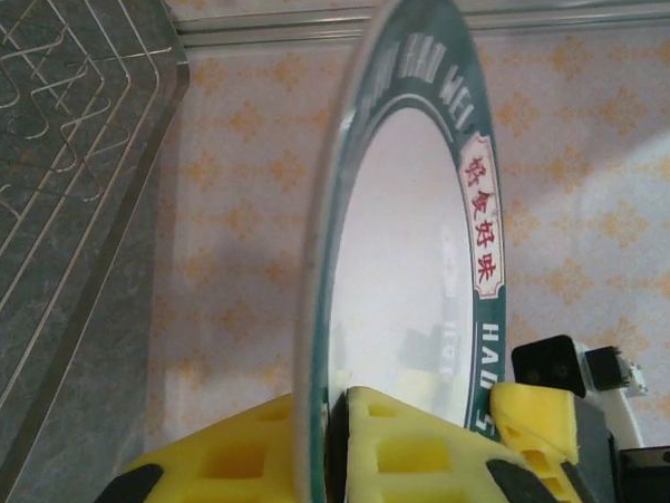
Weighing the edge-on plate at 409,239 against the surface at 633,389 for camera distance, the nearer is the edge-on plate at 409,239.
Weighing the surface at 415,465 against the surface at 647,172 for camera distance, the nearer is the surface at 415,465.
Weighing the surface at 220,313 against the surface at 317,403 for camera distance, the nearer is the surface at 317,403.
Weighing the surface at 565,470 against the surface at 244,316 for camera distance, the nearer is the surface at 565,470.
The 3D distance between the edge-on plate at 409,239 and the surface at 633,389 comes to 0.206 m.
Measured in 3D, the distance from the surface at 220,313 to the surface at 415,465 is 0.579 m.
